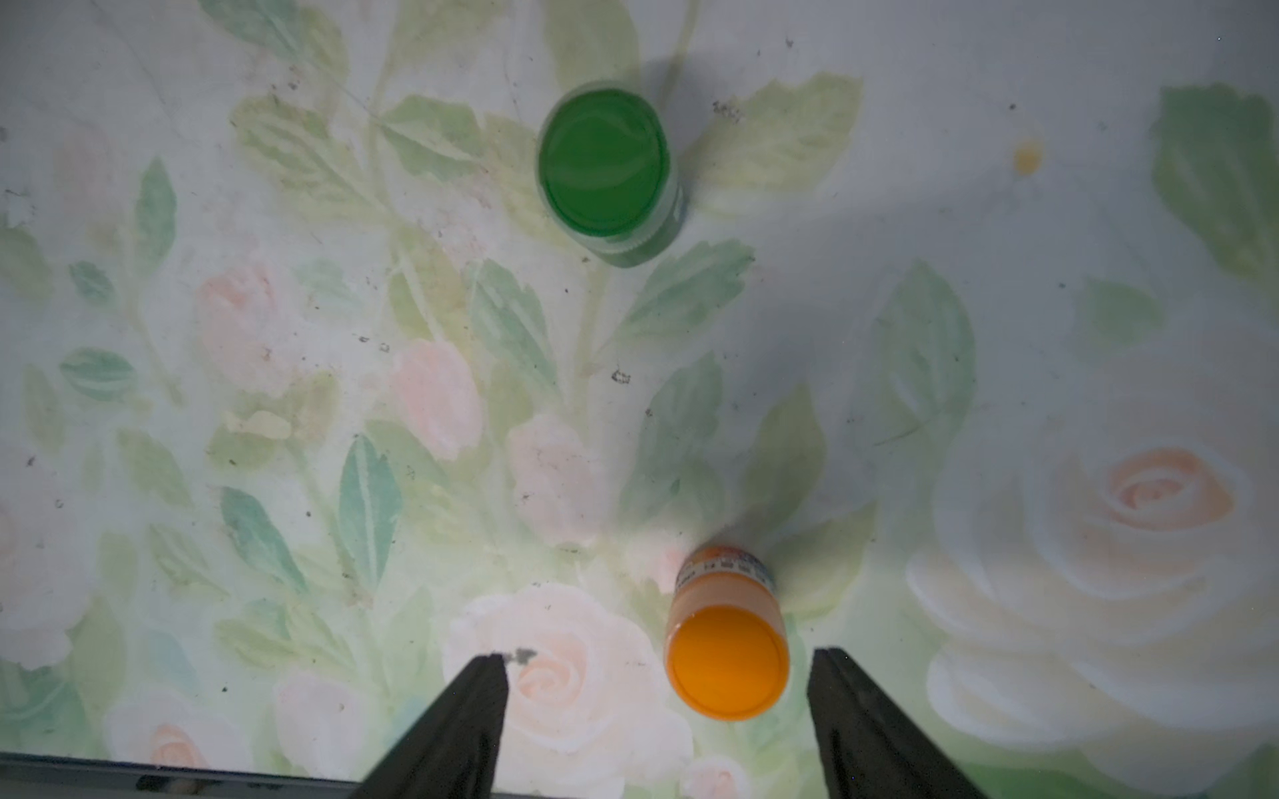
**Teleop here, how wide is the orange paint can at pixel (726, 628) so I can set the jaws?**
1.2 in

